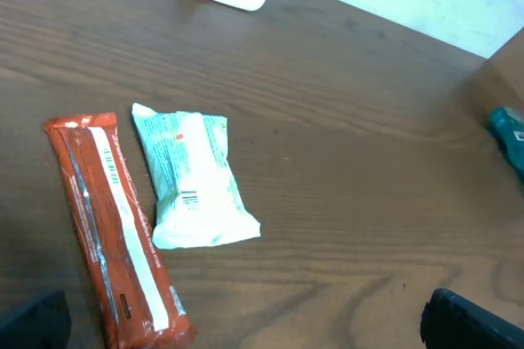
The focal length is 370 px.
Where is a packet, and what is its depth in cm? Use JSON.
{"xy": [204, 219], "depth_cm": 25.0}
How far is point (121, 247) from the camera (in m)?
0.228
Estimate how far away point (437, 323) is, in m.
0.089
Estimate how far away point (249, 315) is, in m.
0.261
